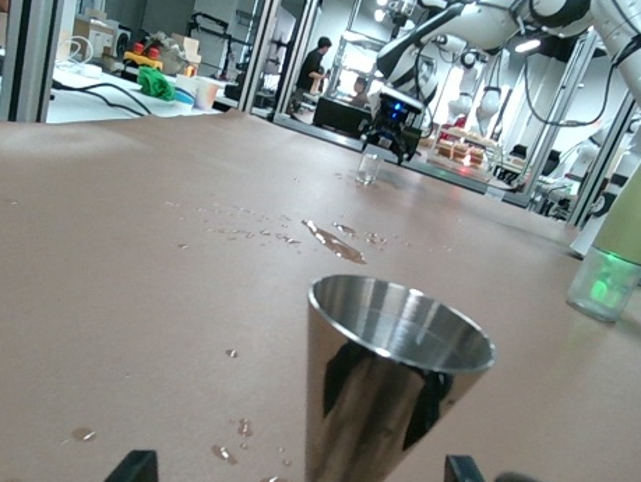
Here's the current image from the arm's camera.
Which one's nearer, the metal cup seen at [366, 429] or the spot at [124, 303]?
=> The metal cup seen at [366, 429]
Find the depth of the spot at [474, 10]. No need to be exact.
=> 1225 millimetres
Please tell me the depth of the spot at [130, 218] as seen from the camera. No need to be exact.
=> 506 millimetres
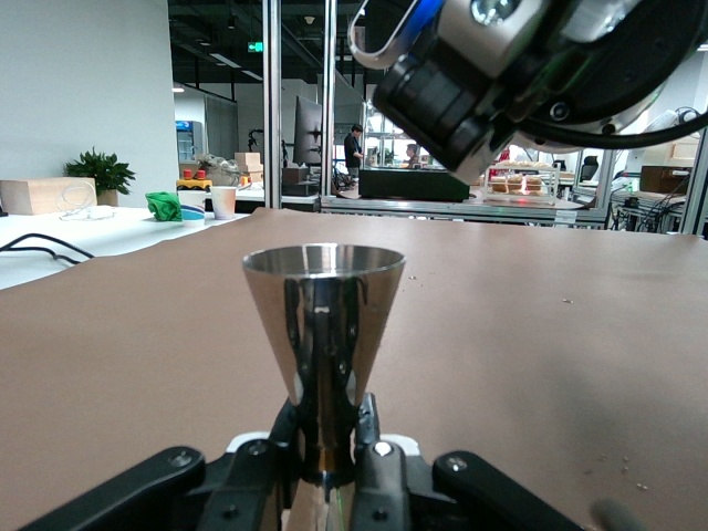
Which one's nearer, the metal cup seen at [323, 314] or the spot at [6, 204]?
=> The metal cup seen at [323, 314]
Find the depth of the spot at [423, 361]. No need to be exact.
=> 366 millimetres
Please tell me the depth of the spot at [627, 436] as seen from the camera. No need to be exact.
=> 270 millimetres
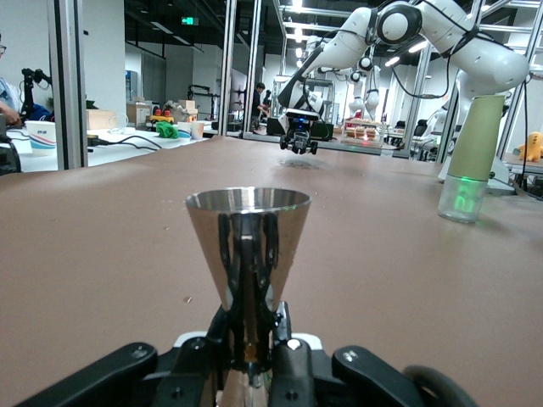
Which one's nearer, the metal cup seen at [247, 246] or the spot at [10, 231]?
=> The metal cup seen at [247, 246]
Find the depth of the spot at [286, 365]. No need to be exact.
=> 104 millimetres
Please tell me the depth of the spot at [143, 173] as seen from the camera. No need to be exact.
=> 745 millimetres
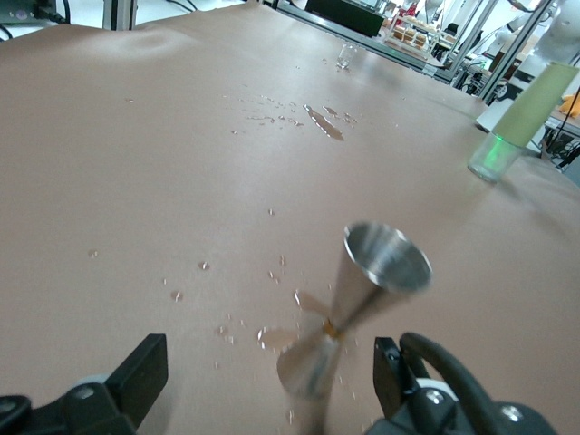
Which one's nearer, the spot at [378, 359] or the metal cup seen at [362, 298]?
=> The spot at [378, 359]
Find the depth of the spot at [442, 97]. No need to be exact.
=> 1354 millimetres
Please tell me the depth of the spot at [387, 389] as seen from the camera. No need to be exact.
=> 128 millimetres
